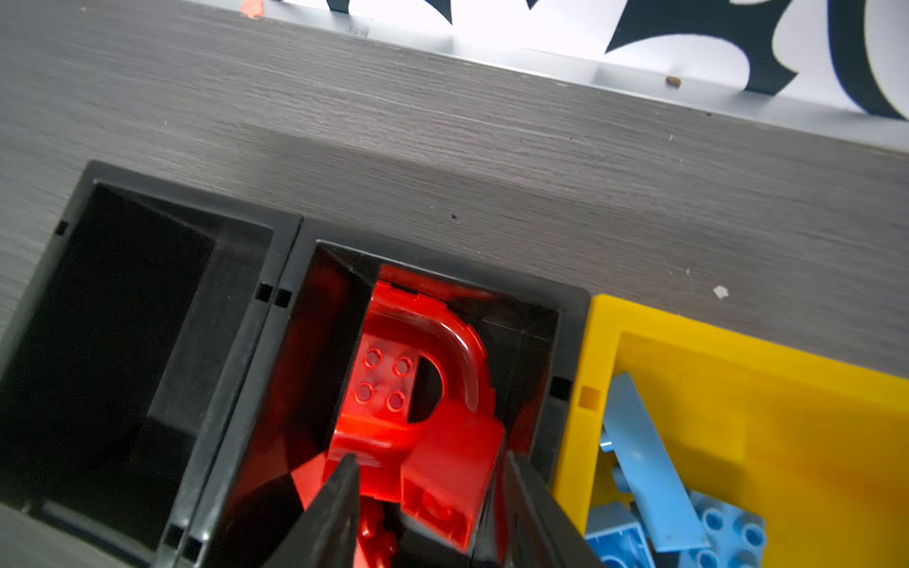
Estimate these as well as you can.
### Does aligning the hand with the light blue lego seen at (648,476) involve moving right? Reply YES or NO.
YES.

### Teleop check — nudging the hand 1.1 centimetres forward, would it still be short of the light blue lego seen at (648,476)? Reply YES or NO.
YES.

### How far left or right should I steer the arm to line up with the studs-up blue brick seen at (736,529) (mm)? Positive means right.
+135

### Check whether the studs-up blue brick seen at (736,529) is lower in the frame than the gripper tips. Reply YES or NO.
YES.

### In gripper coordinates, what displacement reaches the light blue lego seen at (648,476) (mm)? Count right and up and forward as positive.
+89, -37, +22

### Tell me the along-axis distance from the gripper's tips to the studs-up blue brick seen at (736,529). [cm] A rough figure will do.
2

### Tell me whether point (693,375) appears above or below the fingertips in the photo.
Above.

